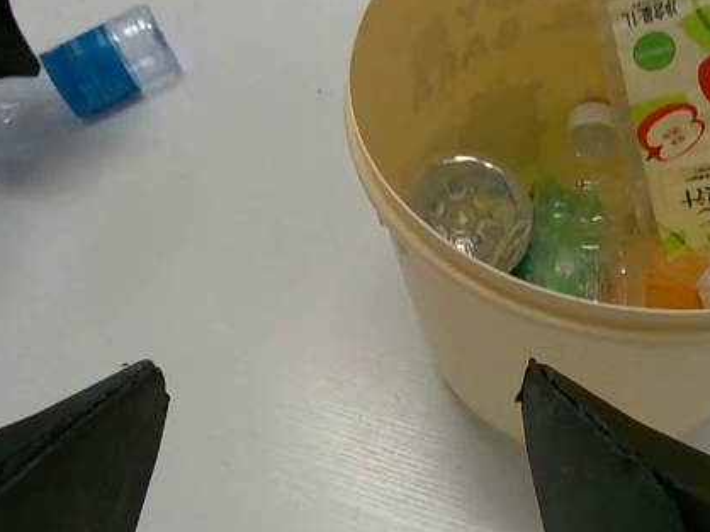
To place the blue label at 89,72 at the bin at 474,55, the robot would have to move it horizontally to the right in the image.
Pushing the bin at 474,55 to the blue label at 89,72 moves it, in depth from the camera, farther
